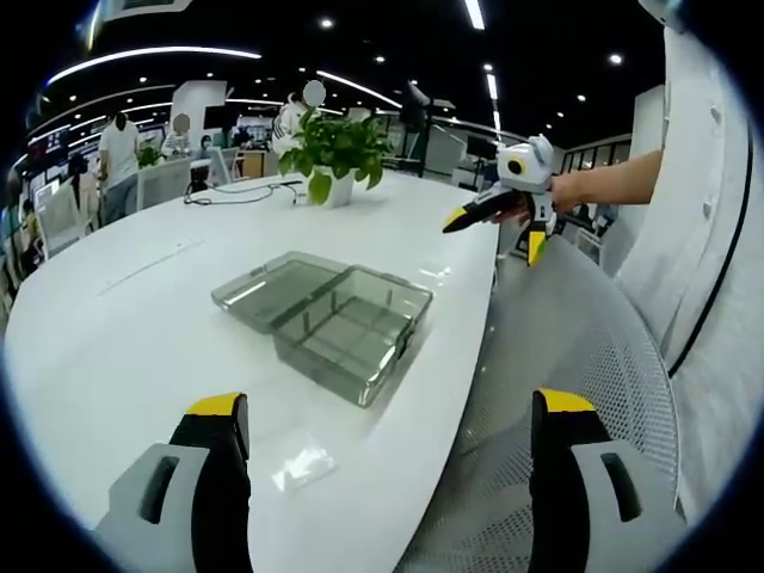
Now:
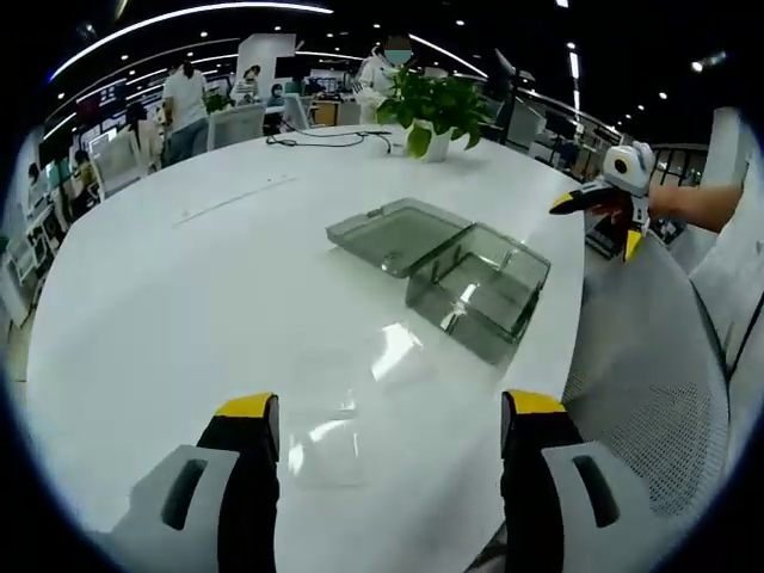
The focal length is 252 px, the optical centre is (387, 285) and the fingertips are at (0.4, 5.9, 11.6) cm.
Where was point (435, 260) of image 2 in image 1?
[303, 312]
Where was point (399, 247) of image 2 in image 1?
[273, 303]
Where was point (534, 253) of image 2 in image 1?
[413, 286]
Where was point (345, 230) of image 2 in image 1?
[228, 293]
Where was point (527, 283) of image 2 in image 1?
[407, 318]
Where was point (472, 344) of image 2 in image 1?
[343, 390]
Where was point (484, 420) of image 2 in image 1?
[356, 465]
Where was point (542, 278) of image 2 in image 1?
[419, 311]
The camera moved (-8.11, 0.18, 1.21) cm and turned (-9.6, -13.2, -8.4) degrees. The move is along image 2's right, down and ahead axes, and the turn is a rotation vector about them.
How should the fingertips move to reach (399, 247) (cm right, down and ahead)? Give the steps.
Same point in image 1: (273, 303)
Lens distortion: too large to triangulate
Estimated depth ≈ 28.4 cm
Right of the camera = (x − centre x) × depth / focal length = (399 − 387) × 28.4 / 252 = 1.4 cm
Down from the camera = (y − centre y) × depth / focal length = (247 − 285) × 28.4 / 252 = -4.3 cm
Offset = (right, down, depth) − fingertips = (1.4, -4.3, 28.4) − (0.4, 5.9, 11.6) = (1.0, -10.2, 16.8) cm
Between the fingers? no
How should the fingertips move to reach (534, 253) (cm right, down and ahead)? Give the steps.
Same point in image 1: (413, 286)
Lens distortion: too large to triangulate
Estimated depth ≈ 28.2 cm
Right of the camera ≈ 18.9 cm
Down from the camera ≈ -4.1 cm
Offset = (right, down, depth) − fingertips = (18.9, -4.1, 28.2) − (0.4, 5.9, 11.6) = (18.5, -10.0, 16.6) cm
Between the fingers? no
